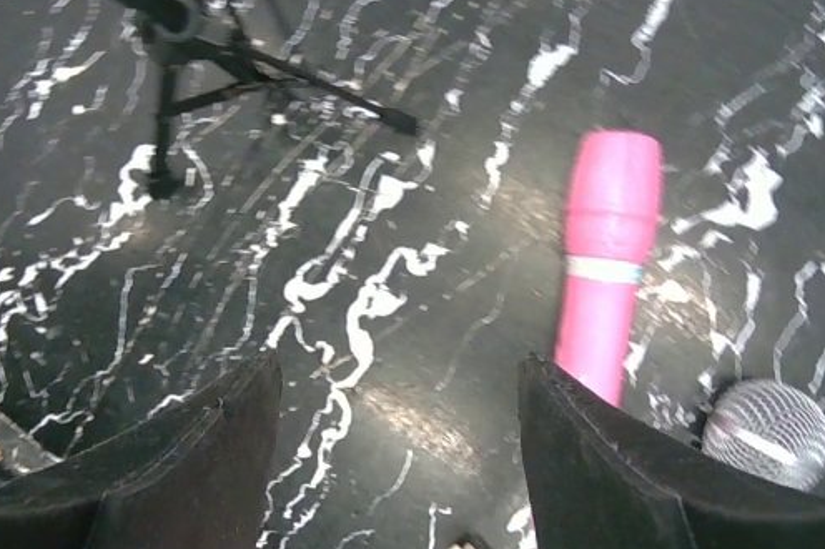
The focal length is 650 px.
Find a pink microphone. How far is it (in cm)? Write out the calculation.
Pixel: (614, 192)
Opposite edges: (566, 258), (641, 271)
Size in pixels = sqrt((641 - 566)^2 + (271 - 258)^2) = 76 px
Real size: about 3.6 cm
Distance from the camera = focal length * real size / size in pixels = 650 * 3.6 / 76 = 30.8 cm
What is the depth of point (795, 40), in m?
0.326
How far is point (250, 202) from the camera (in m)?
0.386
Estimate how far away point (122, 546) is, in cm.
6.6
